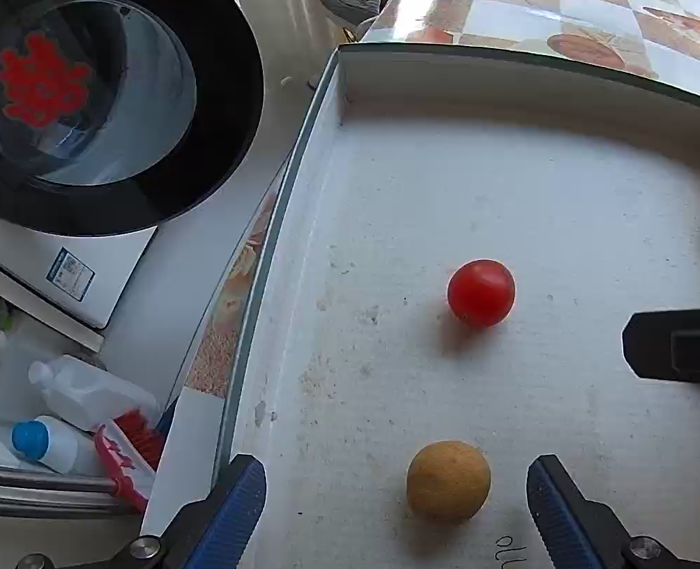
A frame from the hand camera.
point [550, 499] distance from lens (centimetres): 9
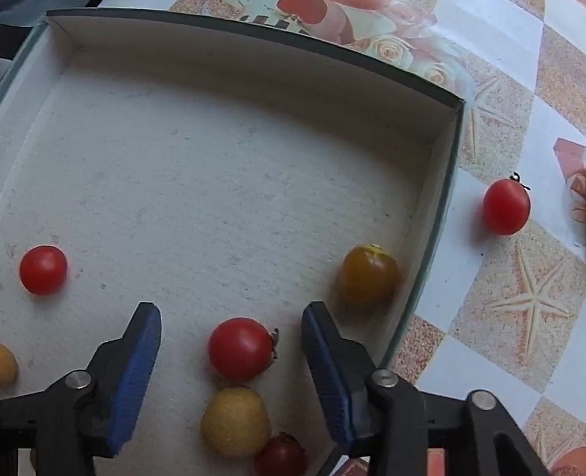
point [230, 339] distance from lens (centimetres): 11
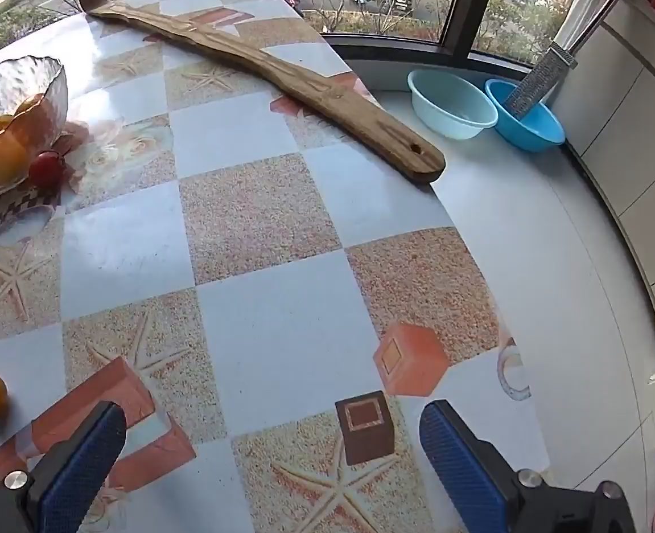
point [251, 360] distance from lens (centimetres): 13
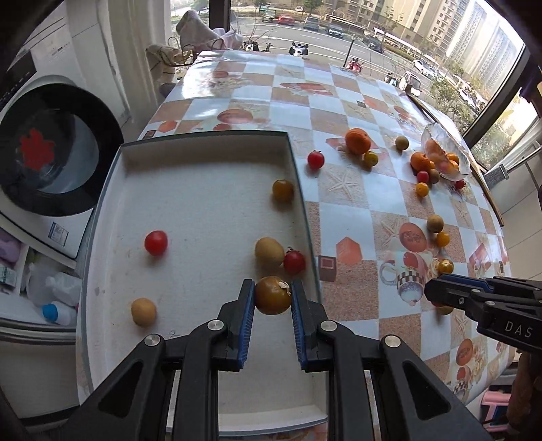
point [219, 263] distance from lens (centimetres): 18
